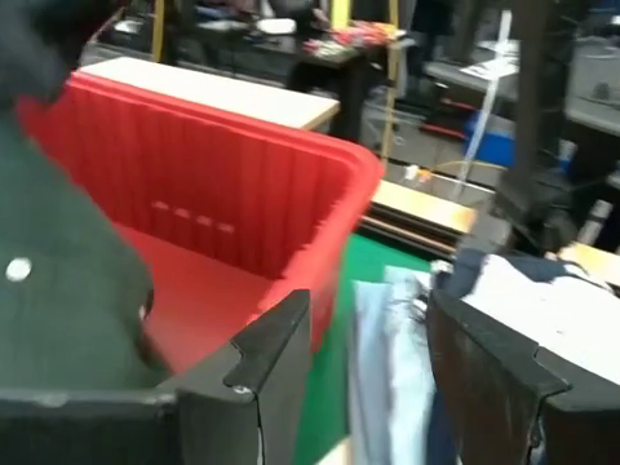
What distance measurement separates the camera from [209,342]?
1.517ft

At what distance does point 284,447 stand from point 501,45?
1073mm

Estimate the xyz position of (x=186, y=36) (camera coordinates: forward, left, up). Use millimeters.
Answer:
(2302, 673, 1068)

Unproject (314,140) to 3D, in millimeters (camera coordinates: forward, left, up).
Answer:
(412, -5, 90)

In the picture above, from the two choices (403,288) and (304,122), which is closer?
(403,288)

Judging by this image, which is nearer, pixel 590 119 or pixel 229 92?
pixel 590 119

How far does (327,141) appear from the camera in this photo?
1.347ft

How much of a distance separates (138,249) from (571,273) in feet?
1.73

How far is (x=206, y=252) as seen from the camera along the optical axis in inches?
22.08

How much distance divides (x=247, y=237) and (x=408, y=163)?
2.31 meters

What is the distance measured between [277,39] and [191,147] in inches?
72.73

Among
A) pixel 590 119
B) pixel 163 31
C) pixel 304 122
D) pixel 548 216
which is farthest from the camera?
pixel 163 31

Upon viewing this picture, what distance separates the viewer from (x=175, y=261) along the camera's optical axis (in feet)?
1.82

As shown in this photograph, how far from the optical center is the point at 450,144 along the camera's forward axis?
2910mm

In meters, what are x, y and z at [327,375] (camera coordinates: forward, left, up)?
(0.438, -0.018, -0.150)

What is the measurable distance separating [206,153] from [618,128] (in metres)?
0.66

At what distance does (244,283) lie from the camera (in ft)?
1.75

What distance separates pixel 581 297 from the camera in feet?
1.27

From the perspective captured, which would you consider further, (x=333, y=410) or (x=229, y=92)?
(x=229, y=92)

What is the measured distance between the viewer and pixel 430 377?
0.37 m

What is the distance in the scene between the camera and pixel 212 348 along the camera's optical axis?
1.499 feet

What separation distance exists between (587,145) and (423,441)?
0.65 m

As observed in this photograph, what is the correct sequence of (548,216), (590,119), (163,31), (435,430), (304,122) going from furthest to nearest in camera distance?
(163,31)
(304,122)
(590,119)
(548,216)
(435,430)
